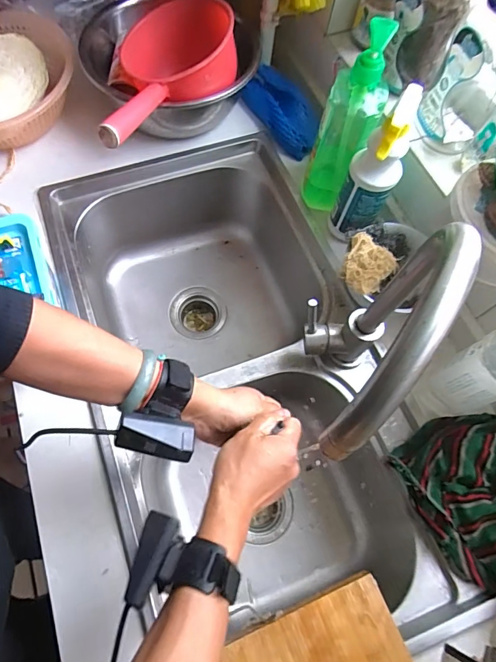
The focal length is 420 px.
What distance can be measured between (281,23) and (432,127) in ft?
1.07

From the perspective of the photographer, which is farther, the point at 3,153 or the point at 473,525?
the point at 3,153

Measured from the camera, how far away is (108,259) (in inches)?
30.51

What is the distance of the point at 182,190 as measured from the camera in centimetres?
74.5

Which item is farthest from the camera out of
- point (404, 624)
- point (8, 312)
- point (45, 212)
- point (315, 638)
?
point (45, 212)

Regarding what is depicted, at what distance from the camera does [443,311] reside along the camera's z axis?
10.01 inches

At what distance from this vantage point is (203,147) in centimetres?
71.7

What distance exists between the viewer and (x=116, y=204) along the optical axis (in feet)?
2.32

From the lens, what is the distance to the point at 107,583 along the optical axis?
1.522 ft

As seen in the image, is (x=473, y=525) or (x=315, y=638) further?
(x=473, y=525)

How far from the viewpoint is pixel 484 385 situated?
1.543 feet

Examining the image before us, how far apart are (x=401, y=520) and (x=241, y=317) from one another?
427 mm

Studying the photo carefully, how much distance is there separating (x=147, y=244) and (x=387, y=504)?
0.61 meters

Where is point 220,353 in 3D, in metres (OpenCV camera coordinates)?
(-0.055, 0.041, 0.792)

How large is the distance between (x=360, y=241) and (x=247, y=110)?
350 millimetres

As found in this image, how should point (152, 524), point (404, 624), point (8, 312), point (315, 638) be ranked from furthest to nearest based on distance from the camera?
point (404, 624)
point (315, 638)
point (152, 524)
point (8, 312)

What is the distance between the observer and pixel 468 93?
53.3cm

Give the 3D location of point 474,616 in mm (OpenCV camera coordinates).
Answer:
(242, 308, 486)

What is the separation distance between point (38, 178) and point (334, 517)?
728mm

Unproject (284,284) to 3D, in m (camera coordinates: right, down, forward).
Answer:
(0.067, -0.092, 0.836)

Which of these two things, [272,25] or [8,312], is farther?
[272,25]

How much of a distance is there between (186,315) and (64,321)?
516 mm

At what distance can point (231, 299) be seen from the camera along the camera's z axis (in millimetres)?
841
